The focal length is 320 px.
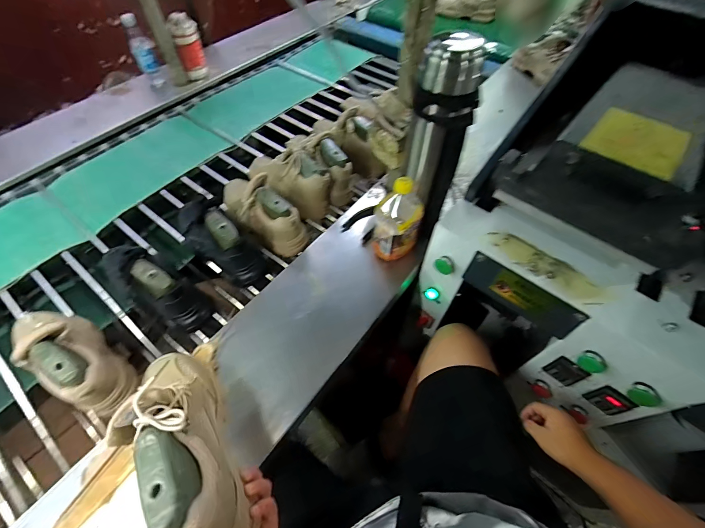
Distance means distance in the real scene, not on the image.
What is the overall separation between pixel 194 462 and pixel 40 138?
1358 mm

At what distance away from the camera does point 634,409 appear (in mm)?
605

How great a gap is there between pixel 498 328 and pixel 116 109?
1.560m

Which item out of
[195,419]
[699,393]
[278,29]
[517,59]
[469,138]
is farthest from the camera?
[278,29]

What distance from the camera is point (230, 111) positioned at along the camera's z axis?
1.327m

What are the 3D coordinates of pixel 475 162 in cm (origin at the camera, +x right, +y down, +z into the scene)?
(40.1, -33.3, 105.6)

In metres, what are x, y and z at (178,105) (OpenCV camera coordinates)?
(-0.677, -0.617, 1.258)

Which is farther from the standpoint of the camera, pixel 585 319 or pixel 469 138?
pixel 469 138

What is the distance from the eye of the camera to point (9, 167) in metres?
1.035

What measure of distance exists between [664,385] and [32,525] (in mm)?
1015

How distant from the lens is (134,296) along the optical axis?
2.181 feet

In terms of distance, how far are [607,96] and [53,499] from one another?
3.861 ft

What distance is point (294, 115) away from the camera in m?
1.267

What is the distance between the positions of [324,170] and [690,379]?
0.787 meters

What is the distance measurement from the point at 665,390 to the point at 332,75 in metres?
1.597

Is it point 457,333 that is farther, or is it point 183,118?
point 183,118

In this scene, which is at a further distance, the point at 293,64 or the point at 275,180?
the point at 293,64

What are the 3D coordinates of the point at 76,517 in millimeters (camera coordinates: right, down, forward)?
(-429, 393, 502)

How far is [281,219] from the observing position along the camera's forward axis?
75.3 centimetres

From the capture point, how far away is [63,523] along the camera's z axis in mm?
497

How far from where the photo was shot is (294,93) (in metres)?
1.464

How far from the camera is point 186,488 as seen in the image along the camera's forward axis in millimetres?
310

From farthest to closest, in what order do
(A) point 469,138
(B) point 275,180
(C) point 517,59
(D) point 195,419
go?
1. (C) point 517,59
2. (A) point 469,138
3. (B) point 275,180
4. (D) point 195,419
